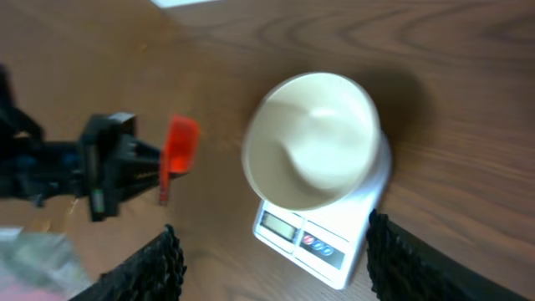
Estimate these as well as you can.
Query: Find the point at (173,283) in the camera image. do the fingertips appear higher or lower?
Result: Higher
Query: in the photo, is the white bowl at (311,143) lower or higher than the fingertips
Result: Higher
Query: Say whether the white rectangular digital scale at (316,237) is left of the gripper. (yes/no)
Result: No
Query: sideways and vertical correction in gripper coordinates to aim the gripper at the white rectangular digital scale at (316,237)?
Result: Right 0.066 meters; down 0.182 meters
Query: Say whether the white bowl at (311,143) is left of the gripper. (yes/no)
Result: No
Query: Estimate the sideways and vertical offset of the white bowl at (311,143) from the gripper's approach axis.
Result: Right 0.063 meters; down 0.080 meters
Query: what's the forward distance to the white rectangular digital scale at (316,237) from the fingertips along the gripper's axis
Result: 0.205 meters
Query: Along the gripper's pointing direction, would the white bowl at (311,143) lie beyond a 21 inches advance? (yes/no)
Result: No
